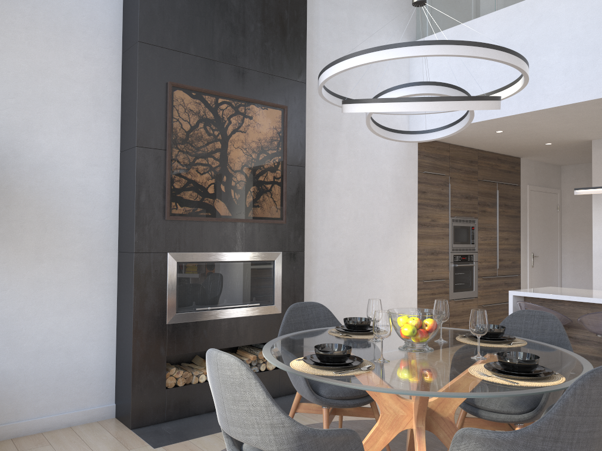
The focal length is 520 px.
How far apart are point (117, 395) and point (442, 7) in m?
4.99

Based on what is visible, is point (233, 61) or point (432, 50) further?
point (233, 61)

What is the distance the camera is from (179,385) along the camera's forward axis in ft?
12.4

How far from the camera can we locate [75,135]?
3.65 metres

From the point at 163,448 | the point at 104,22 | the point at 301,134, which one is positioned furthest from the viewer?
the point at 301,134

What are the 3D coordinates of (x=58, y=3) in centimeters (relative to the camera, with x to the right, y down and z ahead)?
(-168, -153, 360)

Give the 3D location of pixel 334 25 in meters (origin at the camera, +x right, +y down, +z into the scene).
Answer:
(0.33, -1.99, 5.19)

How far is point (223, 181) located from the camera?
13.1ft

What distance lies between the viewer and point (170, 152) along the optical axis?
3.72m

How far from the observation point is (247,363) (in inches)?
163

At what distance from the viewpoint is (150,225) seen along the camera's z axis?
3649 millimetres

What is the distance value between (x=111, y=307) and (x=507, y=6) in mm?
4543

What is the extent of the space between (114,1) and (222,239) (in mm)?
1926

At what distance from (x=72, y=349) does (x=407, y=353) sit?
241cm

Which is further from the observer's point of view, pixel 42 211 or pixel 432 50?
pixel 42 211

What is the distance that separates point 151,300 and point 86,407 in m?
0.88

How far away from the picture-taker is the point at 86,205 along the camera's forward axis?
3692 millimetres

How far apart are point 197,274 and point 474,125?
10.8ft

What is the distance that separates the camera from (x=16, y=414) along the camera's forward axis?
11.2ft

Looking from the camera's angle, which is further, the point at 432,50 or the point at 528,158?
the point at 528,158

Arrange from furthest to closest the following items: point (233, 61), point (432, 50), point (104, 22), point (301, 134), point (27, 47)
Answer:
point (301, 134) > point (233, 61) > point (104, 22) > point (27, 47) > point (432, 50)

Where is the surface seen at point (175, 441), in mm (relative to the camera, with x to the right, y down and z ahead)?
(-804, 1388, 3340)

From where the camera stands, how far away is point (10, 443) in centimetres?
330
